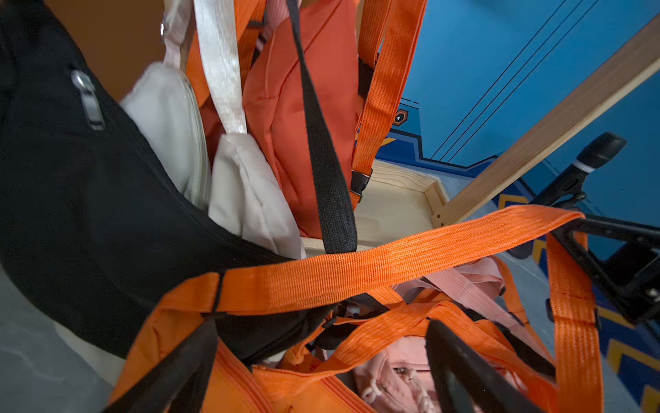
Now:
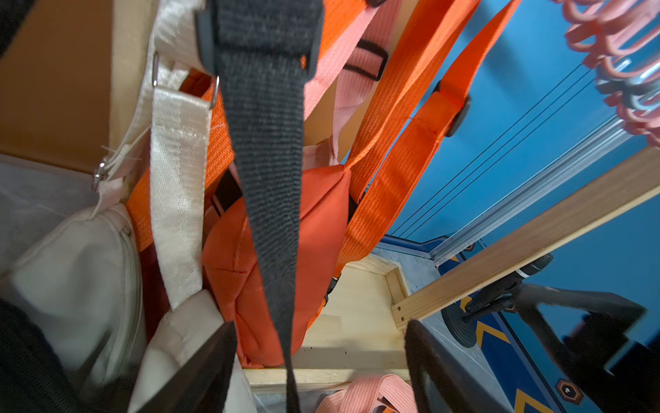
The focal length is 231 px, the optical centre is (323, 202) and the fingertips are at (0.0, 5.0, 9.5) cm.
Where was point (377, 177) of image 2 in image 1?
[388, 28]
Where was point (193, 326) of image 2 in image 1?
[242, 145]
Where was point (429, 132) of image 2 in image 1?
out of view
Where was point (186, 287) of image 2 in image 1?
[234, 122]
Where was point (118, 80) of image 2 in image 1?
out of view
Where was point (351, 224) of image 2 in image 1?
[370, 92]
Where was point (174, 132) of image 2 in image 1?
out of view
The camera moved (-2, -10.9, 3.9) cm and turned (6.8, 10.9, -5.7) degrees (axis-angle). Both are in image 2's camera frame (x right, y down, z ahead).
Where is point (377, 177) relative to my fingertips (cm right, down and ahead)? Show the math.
Same point in image 1: (388, 28)
Lens distortion: small, but non-square pixels can throw off triangulation
Estimated depth ~ 22.6 cm
Right of the camera = (x - centre x) * depth / focal length = (377 - 323) * 22.6 / 231 = 5.3 cm
Down from the camera = (y - centre y) * depth / focal length = (177 - 202) * 22.6 / 231 = -2.4 cm
From the fingertips = (right, down, depth) - fingertips = (5.3, -2.4, 22.6) - (0.0, 5.0, 9.5) = (5.3, -7.4, 13.1) cm
Would the fingertips close on that exact spot? no
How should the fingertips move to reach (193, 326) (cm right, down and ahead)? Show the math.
Same point in image 1: (242, 145)
Lens distortion: small, but non-square pixels can throw off triangulation
Estimated depth ~ 15.2 cm
Right of the camera ~ -8.5 cm
Down from the camera ~ 7.6 cm
From the fingertips = (right, down, depth) - fingertips = (-8.5, 7.6, 15.2) - (0.0, 5.0, 9.5) = (-8.5, 2.6, 5.7) cm
Would the fingertips close on that exact spot? no
